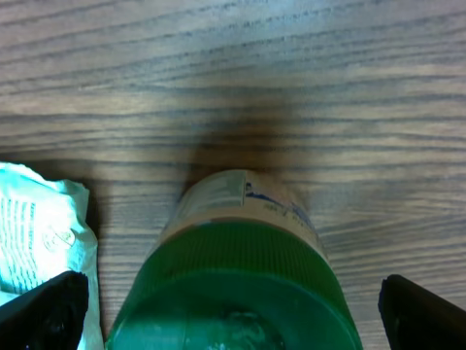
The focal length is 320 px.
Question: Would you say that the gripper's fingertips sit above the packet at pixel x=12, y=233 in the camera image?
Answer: no

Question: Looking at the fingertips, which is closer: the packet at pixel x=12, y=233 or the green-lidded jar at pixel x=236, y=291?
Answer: green-lidded jar

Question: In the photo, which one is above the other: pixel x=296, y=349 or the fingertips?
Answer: the fingertips

